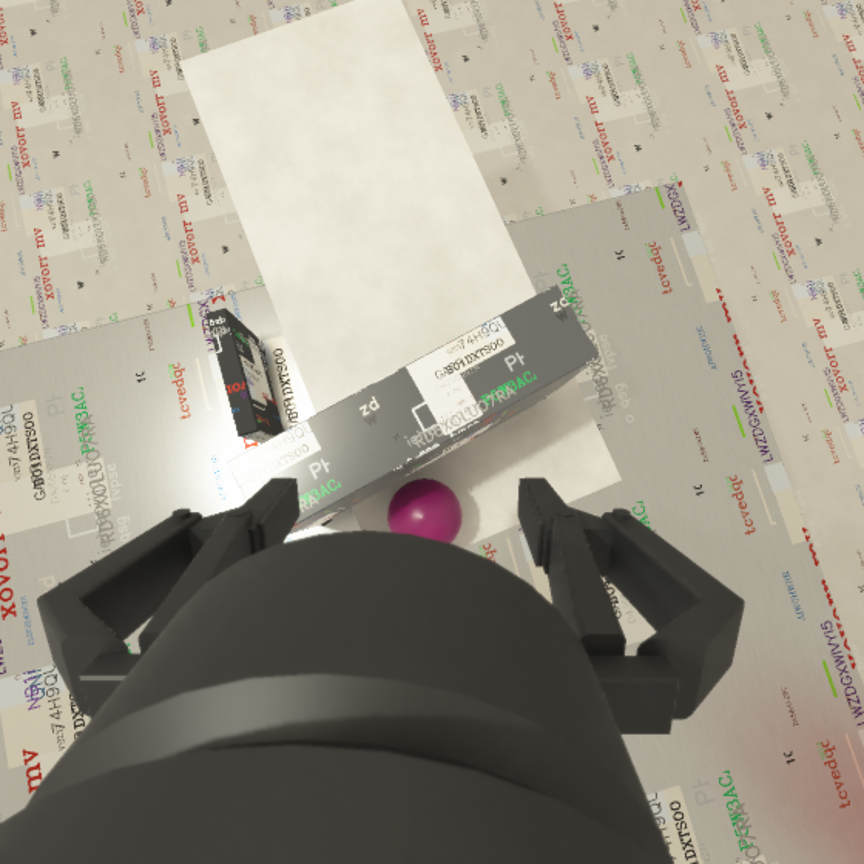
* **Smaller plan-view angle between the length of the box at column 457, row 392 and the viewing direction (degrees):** 57
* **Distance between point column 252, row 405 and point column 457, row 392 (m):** 0.15
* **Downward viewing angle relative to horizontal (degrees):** 83
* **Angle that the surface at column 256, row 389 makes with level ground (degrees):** 90
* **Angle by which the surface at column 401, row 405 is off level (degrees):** 0
